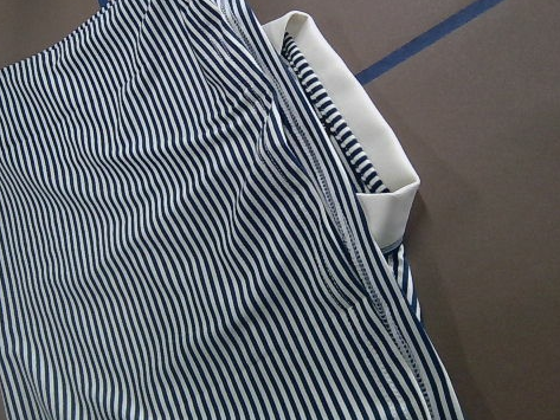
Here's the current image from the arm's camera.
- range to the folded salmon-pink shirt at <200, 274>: Not in frame.
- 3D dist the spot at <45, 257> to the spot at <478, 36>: 365 mm.
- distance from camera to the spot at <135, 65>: 446 mm.
